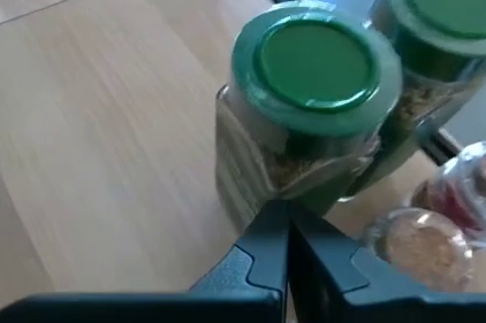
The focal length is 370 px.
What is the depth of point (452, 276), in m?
0.120
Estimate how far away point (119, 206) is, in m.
0.182
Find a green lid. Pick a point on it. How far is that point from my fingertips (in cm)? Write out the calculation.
Where the fingertips would meet: pixel (287, 213), depth: about 10.9 cm
Green lid: pixel (314, 63), depth: about 9.7 cm
Ahead = object depth - fingertip depth = 9.7 - 10.9 = -1.2 cm
Right of the fingertips: about 0.6 cm
Down from the fingertips: about -4.1 cm
Straight-line distance = sqrt(ahead^2 + right^2 + down^2) = sqrt((-1.2)^2 + 0.6^2 + (-4.1)^2) = 4.3 cm
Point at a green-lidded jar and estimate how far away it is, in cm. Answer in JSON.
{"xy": [306, 99], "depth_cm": 9.2}
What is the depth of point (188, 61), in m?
0.228
